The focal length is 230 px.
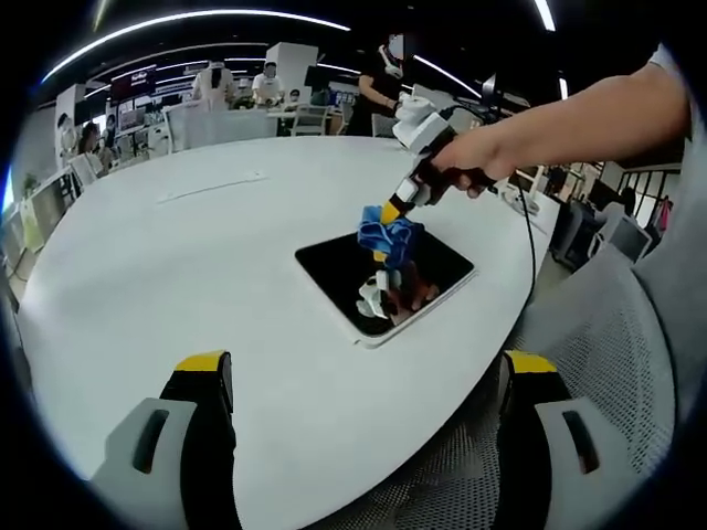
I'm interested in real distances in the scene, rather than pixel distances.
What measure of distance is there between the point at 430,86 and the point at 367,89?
11.609ft

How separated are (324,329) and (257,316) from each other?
0.241 ft

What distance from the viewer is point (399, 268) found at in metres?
0.315

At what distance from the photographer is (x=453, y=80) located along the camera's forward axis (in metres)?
3.451

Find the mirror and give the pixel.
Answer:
(343, 265)

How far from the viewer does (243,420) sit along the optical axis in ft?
0.466

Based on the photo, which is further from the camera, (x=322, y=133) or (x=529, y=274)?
(x=322, y=133)

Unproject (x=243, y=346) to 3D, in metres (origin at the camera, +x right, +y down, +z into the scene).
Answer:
(-0.116, 0.078, 0.197)

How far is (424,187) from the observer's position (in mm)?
303

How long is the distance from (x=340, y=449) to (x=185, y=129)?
54.70 inches

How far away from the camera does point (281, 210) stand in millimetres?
420

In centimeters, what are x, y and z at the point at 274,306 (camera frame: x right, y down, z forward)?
(-9.8, 4.5, 24.3)

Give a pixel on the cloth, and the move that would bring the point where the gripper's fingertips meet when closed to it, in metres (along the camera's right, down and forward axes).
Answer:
(387, 234), offset (0.038, -0.097, 0.222)

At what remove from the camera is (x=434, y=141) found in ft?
0.870

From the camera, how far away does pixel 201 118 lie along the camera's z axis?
2.658ft

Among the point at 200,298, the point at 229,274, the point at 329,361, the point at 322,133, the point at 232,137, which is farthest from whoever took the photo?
the point at 322,133

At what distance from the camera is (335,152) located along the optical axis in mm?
870

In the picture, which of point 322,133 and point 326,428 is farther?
point 322,133

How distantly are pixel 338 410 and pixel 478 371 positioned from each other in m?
0.150
